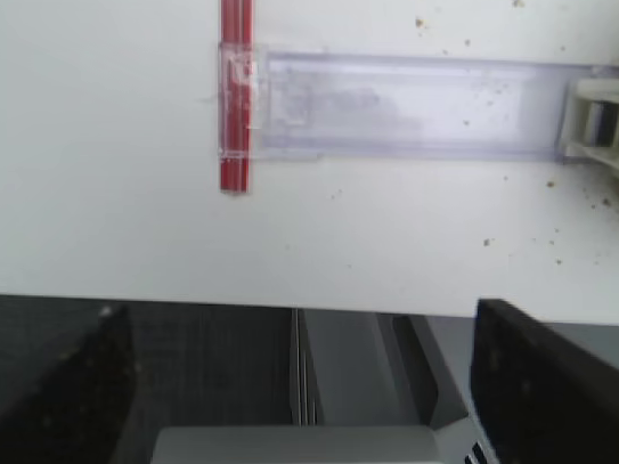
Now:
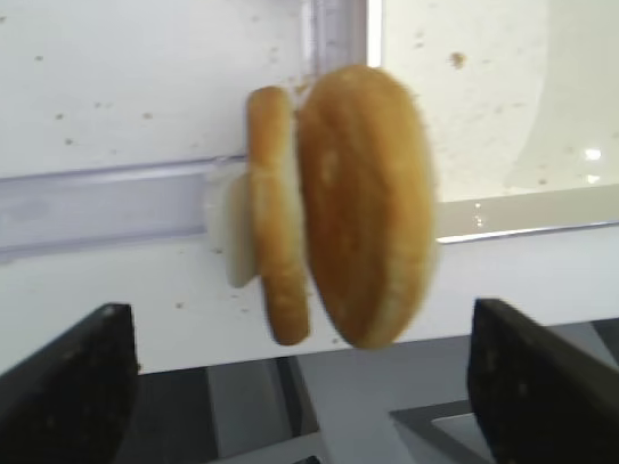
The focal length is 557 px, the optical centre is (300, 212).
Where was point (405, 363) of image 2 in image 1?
hidden
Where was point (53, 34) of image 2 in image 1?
out of view
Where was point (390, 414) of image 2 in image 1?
hidden
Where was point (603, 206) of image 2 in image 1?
out of view
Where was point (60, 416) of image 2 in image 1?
on the gripper
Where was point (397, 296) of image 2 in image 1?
out of view
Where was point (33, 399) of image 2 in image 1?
on the gripper
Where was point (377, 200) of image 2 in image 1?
out of view
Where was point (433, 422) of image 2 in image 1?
hidden
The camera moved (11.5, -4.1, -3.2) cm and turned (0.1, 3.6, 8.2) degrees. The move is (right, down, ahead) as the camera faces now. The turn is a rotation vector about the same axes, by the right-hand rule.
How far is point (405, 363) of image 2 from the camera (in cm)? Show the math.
In image 1: hidden, so can't triangulate
Depth ≈ 54.4 cm
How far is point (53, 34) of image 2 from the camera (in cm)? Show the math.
In image 1: out of view, so can't triangulate
Depth ≈ 21.6 cm
